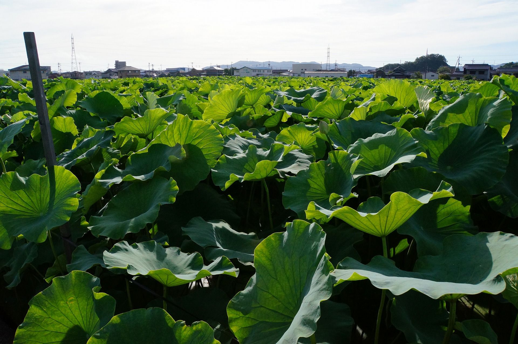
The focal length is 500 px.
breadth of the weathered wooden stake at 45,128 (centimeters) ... 5.1
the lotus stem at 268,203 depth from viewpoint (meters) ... 2.570
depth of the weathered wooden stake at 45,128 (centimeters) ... 257.5
